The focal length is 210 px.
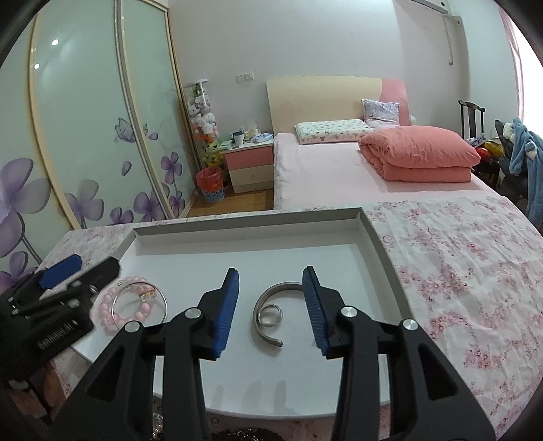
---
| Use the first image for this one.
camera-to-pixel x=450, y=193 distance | 0.8 m |
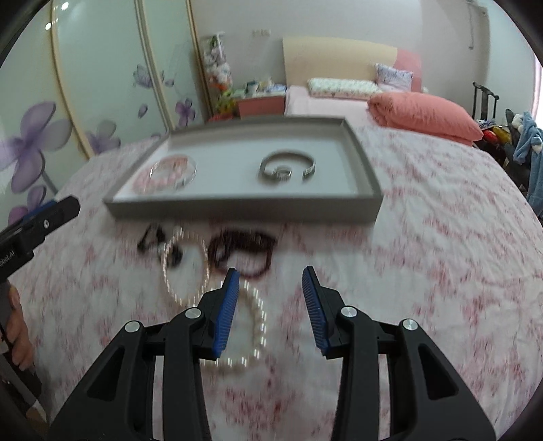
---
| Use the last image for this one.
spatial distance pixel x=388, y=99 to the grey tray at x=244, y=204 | 1.2 m |
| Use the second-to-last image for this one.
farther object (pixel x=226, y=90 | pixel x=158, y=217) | pixel x=226, y=90 |
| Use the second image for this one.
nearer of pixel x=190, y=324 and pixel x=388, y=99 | pixel x=190, y=324 |
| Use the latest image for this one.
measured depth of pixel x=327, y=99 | 1.4 m |
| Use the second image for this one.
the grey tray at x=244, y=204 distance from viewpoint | 0.2 m |
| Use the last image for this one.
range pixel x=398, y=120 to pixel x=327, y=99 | 0.7 m |
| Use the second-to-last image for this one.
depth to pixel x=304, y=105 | 1.8 m |
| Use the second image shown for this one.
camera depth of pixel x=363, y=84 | 1.5 m |
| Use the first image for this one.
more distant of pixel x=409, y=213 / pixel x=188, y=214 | pixel x=188, y=214 |
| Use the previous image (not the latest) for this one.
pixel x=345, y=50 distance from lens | 1.5 m |
